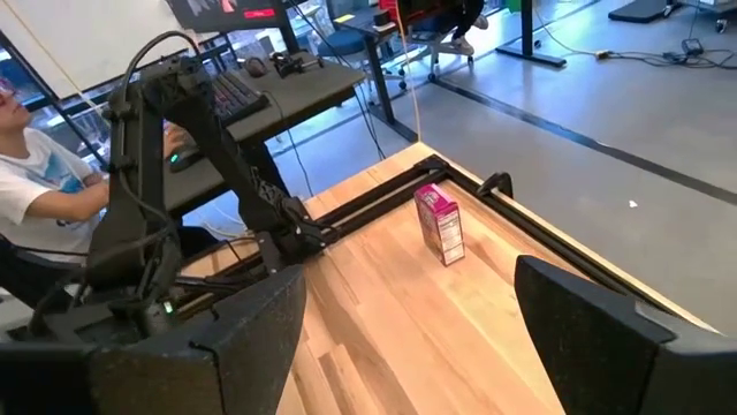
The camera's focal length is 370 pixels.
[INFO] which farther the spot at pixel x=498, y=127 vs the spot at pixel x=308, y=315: The spot at pixel x=498, y=127
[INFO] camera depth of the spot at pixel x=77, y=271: 0.6 meters
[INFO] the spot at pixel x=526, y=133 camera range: 2.4 meters
